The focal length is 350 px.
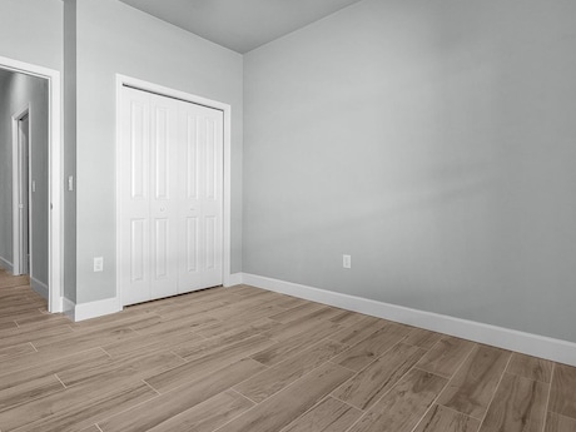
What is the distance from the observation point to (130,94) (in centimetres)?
304

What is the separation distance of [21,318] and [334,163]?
2.93 m

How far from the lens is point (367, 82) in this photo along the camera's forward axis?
9.86 feet

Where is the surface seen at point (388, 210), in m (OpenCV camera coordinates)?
(0.80, -0.04, 2.89)

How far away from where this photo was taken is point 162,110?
3296 millimetres

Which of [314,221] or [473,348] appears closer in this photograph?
[473,348]

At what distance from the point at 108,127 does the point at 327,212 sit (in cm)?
208

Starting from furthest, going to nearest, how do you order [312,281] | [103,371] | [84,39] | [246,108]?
[246,108] > [312,281] > [84,39] > [103,371]

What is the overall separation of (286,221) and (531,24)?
93.7 inches

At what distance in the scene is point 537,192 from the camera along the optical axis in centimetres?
227

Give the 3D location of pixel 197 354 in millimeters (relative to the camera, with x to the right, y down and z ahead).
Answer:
(-563, 852, 2091)

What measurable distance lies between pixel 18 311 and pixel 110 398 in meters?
1.94

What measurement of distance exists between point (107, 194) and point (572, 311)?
3361 mm

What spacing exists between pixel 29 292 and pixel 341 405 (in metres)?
3.50

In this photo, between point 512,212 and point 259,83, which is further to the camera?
point 259,83

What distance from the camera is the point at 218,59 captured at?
12.4 feet

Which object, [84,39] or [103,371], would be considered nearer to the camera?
[103,371]

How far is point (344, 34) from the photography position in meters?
3.14

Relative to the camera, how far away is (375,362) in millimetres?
2093

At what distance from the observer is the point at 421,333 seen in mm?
2591

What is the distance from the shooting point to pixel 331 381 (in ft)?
6.04

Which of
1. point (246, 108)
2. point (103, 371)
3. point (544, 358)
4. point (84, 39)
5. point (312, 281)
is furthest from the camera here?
point (246, 108)

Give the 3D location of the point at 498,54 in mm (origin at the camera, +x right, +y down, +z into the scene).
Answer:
(1358, -1050, 2392)
